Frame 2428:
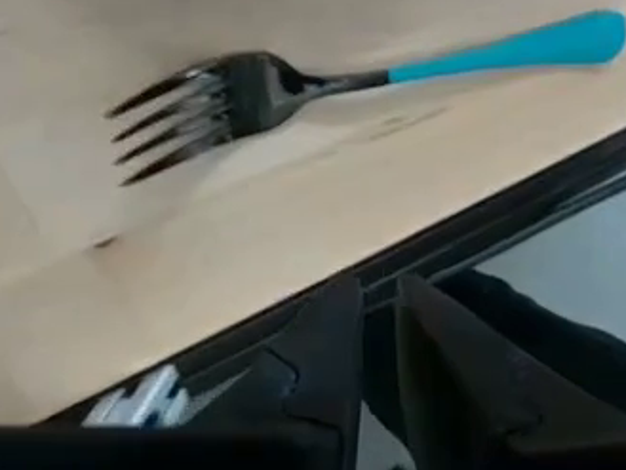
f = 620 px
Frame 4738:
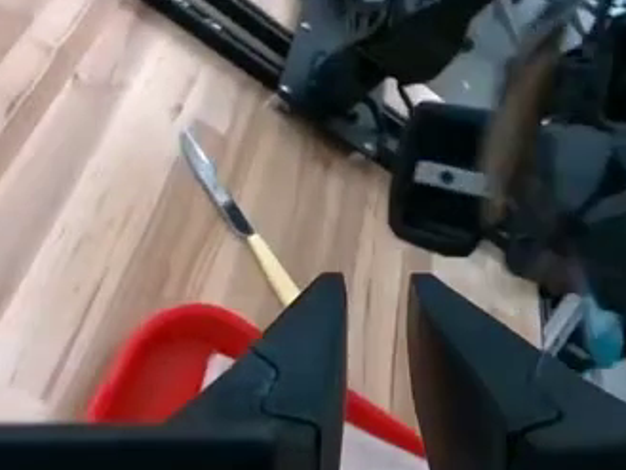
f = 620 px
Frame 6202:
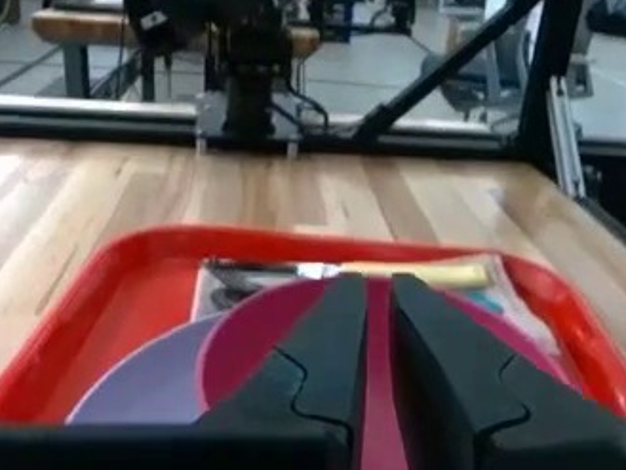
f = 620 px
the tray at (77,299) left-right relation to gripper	Left
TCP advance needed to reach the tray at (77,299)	25.0 centimeters
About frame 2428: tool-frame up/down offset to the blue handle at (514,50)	3.0 centimeters up
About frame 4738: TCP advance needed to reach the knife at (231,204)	39.3 centimeters
